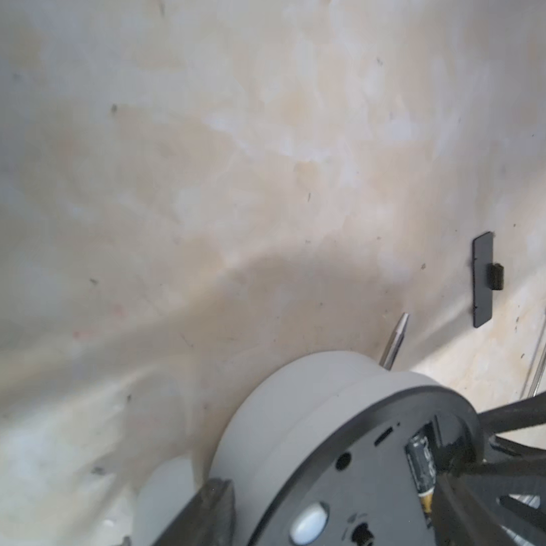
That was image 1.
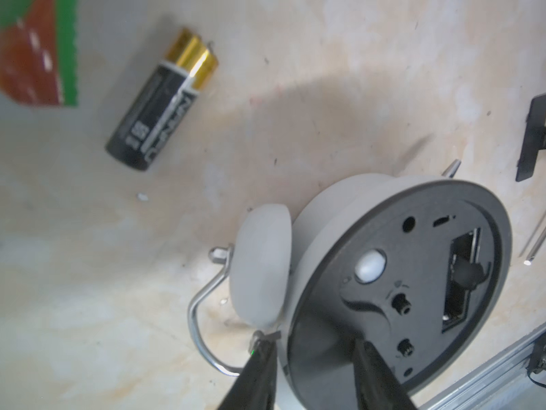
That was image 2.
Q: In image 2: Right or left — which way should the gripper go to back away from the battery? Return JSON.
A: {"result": "right"}
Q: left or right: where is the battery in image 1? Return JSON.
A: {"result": "right"}
